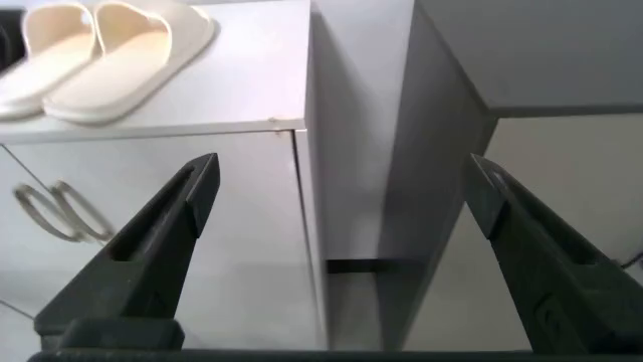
What depth would a depth sensor at the camera report for pixel (229,182), in mm? Approximately 314 mm
